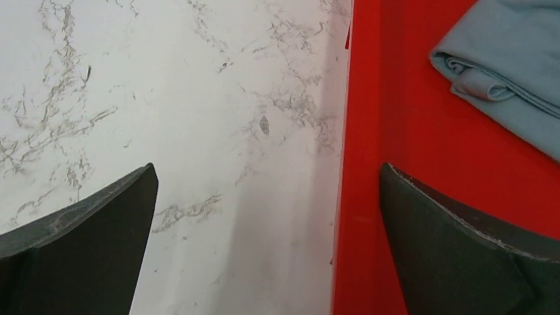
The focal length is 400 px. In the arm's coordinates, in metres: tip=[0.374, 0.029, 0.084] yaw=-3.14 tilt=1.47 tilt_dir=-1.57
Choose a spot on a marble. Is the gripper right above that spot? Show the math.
Marble: pixel (141, 20)
Spot straight below the gripper: (262, 243)
Offset right in the picture ≈ -0.093 m
Offset up in the picture ≈ 0.164 m
Picture right, in the arm's axes = (cos(yaw), sin(yaw)) = (cos(-3.14), sin(-3.14)) = (-1.000, -0.002)
Picture up, in the arm's axes = (-sin(yaw), cos(yaw)) = (0.002, -1.000)
Move = offset right * picture right + offset up * picture up = -0.093 * (-1.000, -0.002) + 0.164 * (0.002, -1.000) = (0.093, -0.164) m
Goal = tip + move = (0.374, 0.029) + (0.093, -0.164) = (0.467, -0.135) m
Length of the move = sqrt(0.093^2 + (-0.164)^2) = 0.189 m
Lined up (within 0.02 m)? 0.189 >= 0.02, so no
